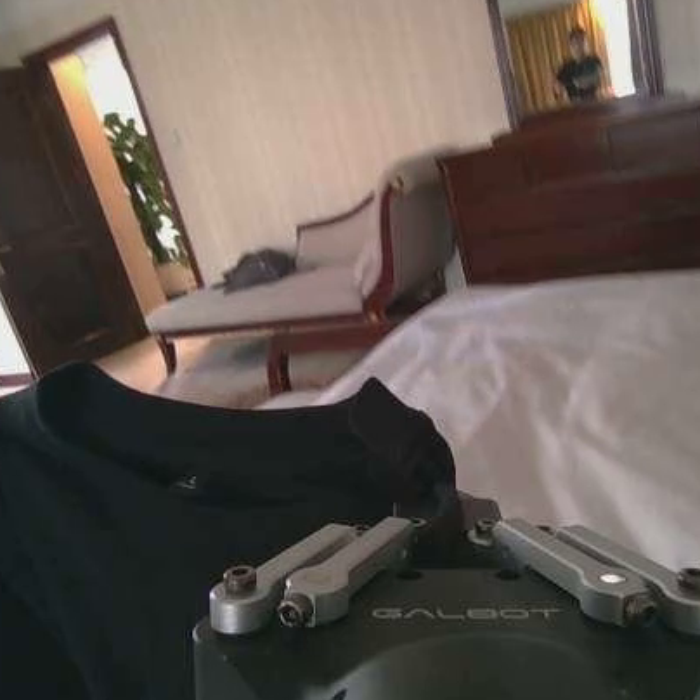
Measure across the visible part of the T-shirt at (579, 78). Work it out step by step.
Physical size: about 20.1 cm
Opposite edges: (557, 78), (602, 78)
Size in the image = 602 - 557 = 45 px
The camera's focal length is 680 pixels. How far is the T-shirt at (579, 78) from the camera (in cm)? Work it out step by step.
Distance from the camera = focal length * physical size / size in the image = 680 * 20.1 / 45 = 303.7 cm
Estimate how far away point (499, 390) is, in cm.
101.4
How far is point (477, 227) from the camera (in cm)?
309.2
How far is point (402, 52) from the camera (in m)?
3.411
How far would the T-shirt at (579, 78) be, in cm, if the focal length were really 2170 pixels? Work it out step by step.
Distance from the camera = focal length * physical size / size in the image = 2170 * 20.1 / 45 = 969.3 cm
